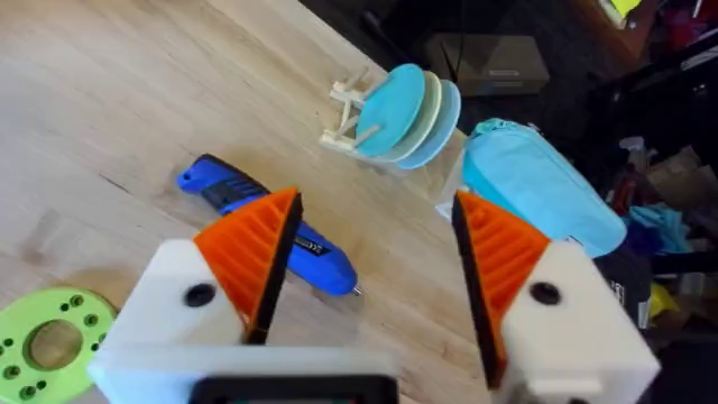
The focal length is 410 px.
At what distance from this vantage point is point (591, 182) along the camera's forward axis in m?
2.066

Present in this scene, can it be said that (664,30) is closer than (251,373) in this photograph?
No

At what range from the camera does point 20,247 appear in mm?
339

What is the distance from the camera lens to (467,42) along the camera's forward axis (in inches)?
72.60

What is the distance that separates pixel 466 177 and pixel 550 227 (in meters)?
0.122

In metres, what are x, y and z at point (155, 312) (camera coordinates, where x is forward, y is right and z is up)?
(0.114, -0.058, -0.032)

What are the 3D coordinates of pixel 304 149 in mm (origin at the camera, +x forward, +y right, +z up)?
(482, -69, 54)

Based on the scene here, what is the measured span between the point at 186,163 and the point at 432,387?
1.221 ft

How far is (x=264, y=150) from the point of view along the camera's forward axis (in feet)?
1.502

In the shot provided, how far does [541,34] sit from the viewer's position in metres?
2.347

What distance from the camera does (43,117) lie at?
14.52 inches

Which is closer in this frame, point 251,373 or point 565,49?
point 251,373

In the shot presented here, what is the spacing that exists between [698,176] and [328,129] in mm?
2019

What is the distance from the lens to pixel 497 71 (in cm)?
188.7

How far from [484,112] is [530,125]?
0.985 ft

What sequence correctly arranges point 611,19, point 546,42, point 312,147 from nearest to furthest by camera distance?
point 312,147, point 611,19, point 546,42

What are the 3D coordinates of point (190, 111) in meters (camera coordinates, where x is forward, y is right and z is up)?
(0.431, -0.182, 0.089)

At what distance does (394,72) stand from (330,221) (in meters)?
0.190

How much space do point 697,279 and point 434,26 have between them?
1.503 m

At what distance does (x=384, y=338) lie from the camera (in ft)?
1.538

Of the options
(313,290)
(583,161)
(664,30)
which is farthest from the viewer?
(664,30)

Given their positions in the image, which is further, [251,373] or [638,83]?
[638,83]

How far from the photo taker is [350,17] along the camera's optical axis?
1643mm
